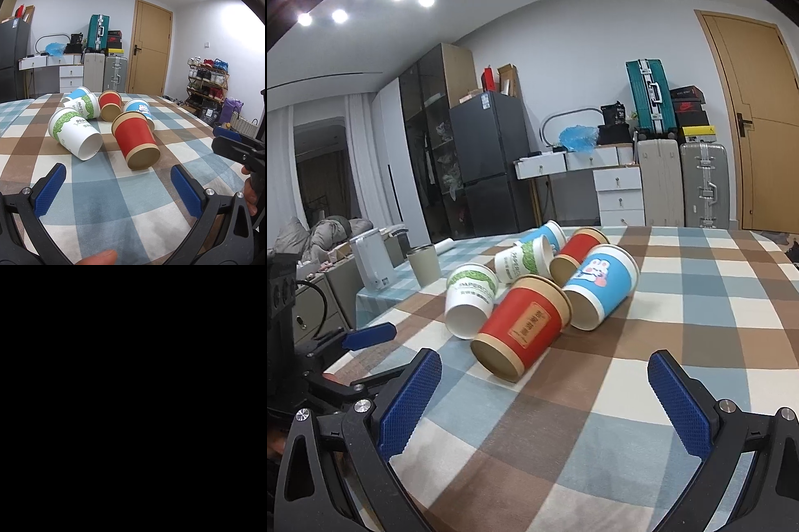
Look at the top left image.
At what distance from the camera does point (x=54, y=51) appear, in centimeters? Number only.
126.9
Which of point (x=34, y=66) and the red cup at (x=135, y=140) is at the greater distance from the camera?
point (x=34, y=66)
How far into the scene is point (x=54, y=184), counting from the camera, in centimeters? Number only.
7.6
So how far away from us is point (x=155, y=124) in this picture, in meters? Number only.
0.388
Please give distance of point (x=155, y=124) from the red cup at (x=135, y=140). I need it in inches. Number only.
8.5
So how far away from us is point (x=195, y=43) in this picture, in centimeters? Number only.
191.4
